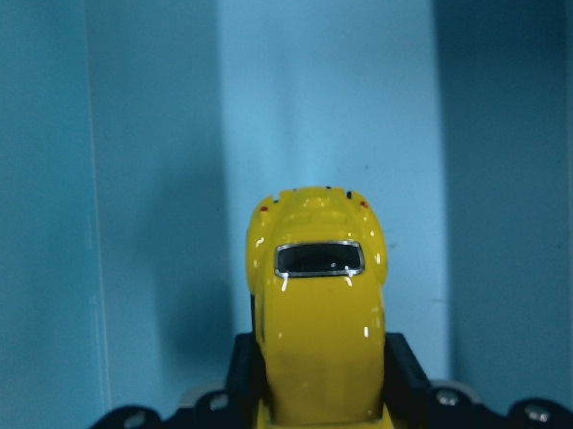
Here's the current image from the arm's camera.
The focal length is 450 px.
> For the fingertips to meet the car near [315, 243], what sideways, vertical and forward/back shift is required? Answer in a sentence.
I'd say 0 cm left, 5 cm up and 2 cm back.
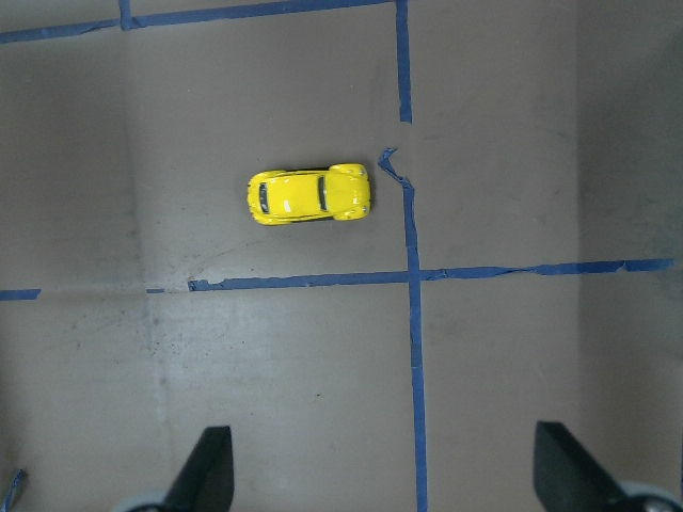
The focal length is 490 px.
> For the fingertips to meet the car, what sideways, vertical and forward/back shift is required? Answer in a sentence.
I'd say 2 cm left, 9 cm up and 27 cm forward.
